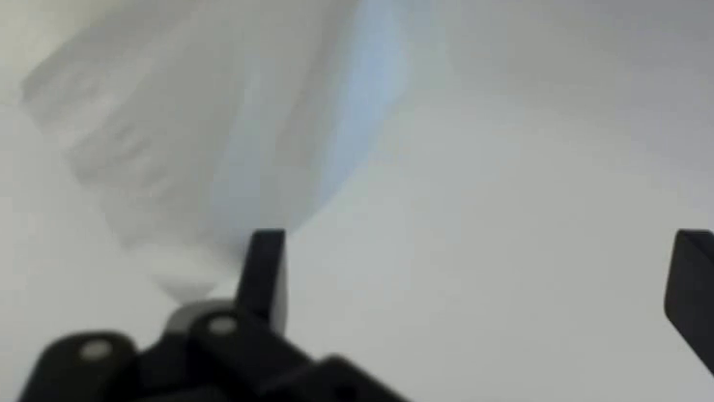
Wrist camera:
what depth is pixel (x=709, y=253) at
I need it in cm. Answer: 14.7 cm.
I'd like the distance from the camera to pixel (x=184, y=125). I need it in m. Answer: 0.236 m.
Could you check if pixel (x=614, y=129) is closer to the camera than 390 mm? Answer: Yes.
